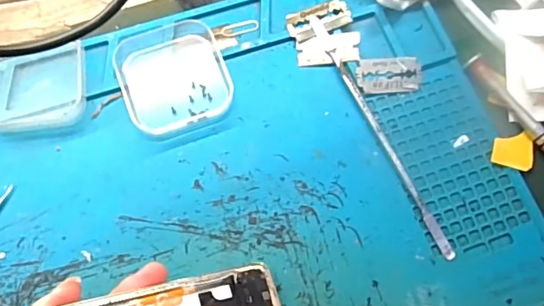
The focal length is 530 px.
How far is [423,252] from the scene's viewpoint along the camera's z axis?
0.980 ft

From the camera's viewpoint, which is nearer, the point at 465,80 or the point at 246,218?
the point at 246,218

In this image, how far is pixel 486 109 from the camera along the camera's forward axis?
33.1 centimetres

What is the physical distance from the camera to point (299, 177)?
1.030 feet

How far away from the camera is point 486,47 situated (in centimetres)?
34.1

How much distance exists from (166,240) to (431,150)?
167mm

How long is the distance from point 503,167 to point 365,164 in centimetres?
8.3

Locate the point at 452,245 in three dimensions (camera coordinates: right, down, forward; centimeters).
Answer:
(10.3, 5.3, 30.0)

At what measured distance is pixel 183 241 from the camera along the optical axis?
299 millimetres

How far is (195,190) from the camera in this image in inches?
12.20

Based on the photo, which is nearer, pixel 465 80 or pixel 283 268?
pixel 283 268

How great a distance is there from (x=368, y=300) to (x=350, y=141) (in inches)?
3.70

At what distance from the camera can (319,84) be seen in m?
0.335

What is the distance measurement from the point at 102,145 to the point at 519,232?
0.824 feet

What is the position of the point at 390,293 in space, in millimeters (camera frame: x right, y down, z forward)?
(65, 77, 291)

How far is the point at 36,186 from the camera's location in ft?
1.010

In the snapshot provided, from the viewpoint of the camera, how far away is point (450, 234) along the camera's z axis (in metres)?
0.303

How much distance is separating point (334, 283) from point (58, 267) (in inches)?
6.04

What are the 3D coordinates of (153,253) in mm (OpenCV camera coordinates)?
(-67, 57, 296)

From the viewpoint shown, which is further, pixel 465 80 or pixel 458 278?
pixel 465 80

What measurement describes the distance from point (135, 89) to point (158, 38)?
0.039 m
